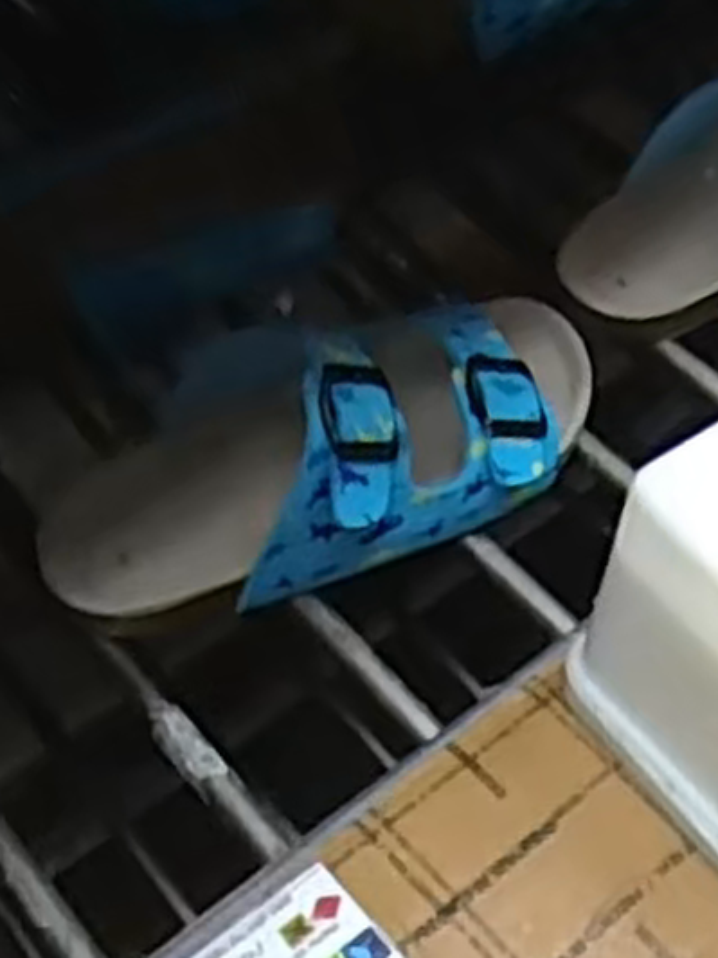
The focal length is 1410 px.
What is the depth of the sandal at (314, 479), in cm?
49.5
